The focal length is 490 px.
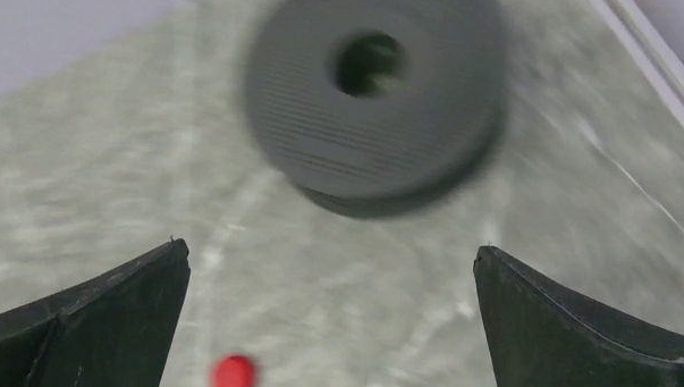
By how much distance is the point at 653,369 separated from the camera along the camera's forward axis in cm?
6.1

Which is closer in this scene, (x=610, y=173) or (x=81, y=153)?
(x=610, y=173)

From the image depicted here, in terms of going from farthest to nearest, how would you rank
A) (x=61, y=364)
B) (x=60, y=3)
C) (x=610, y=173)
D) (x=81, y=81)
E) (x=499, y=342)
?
(x=81, y=81)
(x=60, y=3)
(x=610, y=173)
(x=499, y=342)
(x=61, y=364)

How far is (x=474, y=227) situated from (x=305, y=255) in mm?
131

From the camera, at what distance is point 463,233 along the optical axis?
1.193 ft

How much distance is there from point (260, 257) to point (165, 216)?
0.100m

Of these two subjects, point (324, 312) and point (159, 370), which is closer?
point (159, 370)

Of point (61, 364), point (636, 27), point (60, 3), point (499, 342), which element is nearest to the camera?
point (61, 364)

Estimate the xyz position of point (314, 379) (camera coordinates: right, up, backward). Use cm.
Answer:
(-2.0, -13.5, -35.6)

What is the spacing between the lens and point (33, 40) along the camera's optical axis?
1.617 ft

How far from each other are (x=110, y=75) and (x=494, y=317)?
1.594 feet

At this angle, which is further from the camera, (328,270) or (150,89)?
(150,89)

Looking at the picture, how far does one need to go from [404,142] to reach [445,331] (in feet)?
0.446

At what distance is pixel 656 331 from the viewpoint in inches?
3.25

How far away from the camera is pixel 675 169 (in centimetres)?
34.1

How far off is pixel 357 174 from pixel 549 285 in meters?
0.224

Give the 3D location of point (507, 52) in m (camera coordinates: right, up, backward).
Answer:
(0.111, 0.094, -0.328)

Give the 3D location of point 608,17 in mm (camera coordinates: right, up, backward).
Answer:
(214, 141, -389)

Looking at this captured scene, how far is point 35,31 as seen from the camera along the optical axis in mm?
485

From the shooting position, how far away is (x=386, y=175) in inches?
12.65

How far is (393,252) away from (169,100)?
26.2 centimetres

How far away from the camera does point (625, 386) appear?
0.067 m

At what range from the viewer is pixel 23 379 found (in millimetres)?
77
